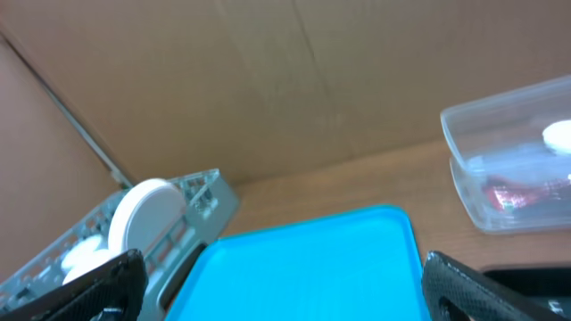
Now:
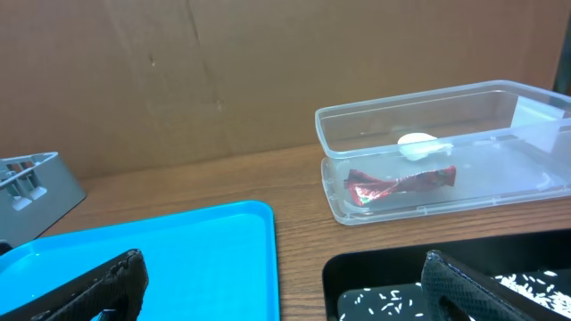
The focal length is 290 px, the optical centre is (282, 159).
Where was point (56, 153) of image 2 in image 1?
[218, 170]
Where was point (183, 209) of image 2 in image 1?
[322, 213]
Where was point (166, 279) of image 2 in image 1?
[326, 276]
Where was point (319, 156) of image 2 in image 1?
[445, 154]
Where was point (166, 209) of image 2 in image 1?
[308, 214]
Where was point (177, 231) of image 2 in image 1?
[323, 234]
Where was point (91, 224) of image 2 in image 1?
[252, 226]
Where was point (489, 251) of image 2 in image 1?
out of view
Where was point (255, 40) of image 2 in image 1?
[369, 52]
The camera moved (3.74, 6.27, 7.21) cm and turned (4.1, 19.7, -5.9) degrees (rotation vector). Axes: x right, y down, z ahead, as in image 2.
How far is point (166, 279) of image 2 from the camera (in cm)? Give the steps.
In image 1: (326, 276)
Lens distortion: small
Without the rotation = (326, 276) rotated by (-4.1, -19.7, 5.9) degrees = (211, 302)
Shift in x = 211 − 166 = 45 px
Pixels from centre = 211 − 282 = -71 px
Depth = (focal length × move right − pixels from centre × move ahead) / shift = (290 × 3.74 − (-71) × 7.21) / 45 = (1084.6 − (-511.91)) / 45 = 1596.51 / 45 = 35.5 cm
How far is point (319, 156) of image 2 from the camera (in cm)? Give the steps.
In image 1: (445, 154)
Lens distortion: small
Without the rotation = (445, 154) rotated by (-4.1, -19.7, 5.9) degrees = (330, 184)
Shift in y = 184 − 156 = 28 px
Pixels from centre = 184 − 159 = 25 px
Depth = (focal length × move down − pixels from centre × move ahead) / shift = (290 × 6.27 − 25 × 7.21) / 28 = (1818.3 − 180.25) / 28 = 1638.05 / 28 = 58.5 cm
